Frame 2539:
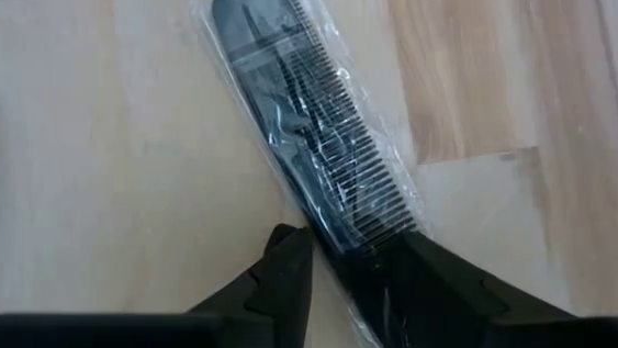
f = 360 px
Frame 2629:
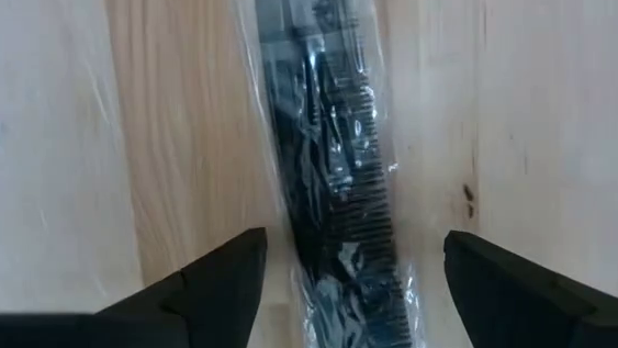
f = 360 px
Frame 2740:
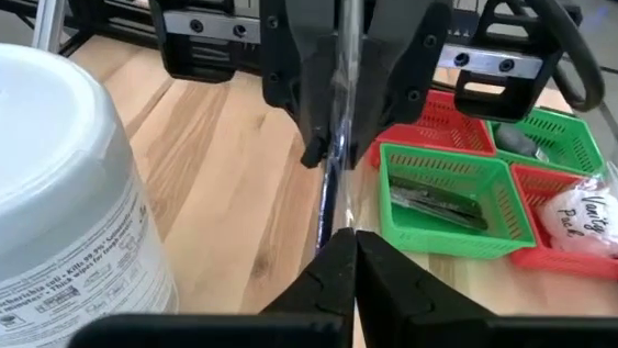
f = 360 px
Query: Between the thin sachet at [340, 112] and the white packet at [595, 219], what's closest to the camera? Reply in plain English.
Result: The thin sachet is the nearer one.
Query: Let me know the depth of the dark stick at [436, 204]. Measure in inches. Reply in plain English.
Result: Roughly 15.8 inches.
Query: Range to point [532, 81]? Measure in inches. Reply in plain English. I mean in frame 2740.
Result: Somewhere near 6.3 inches.
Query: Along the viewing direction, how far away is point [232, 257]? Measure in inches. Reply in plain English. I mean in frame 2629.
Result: Depth: 3.2 inches.
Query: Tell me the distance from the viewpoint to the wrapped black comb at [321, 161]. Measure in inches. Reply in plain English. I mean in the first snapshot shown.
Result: Looks like 4.3 inches.
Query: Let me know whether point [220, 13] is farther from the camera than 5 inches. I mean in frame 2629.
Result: No.
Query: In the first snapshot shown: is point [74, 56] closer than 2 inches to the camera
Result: No.
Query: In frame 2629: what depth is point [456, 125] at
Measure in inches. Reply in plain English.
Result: It's roughly 3.8 inches from the lens.
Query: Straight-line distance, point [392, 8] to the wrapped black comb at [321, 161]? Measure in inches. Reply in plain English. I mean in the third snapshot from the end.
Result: The distance is about 2.2 inches.
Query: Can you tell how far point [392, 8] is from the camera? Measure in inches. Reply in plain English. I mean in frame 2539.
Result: It's roughly 4.6 inches from the lens.
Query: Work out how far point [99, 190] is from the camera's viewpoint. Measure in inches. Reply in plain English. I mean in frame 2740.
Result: 5.6 inches.
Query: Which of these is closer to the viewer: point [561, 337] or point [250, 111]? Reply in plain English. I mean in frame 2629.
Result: Point [561, 337], it seems.
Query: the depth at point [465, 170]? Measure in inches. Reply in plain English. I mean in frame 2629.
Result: Approximately 3.9 inches.
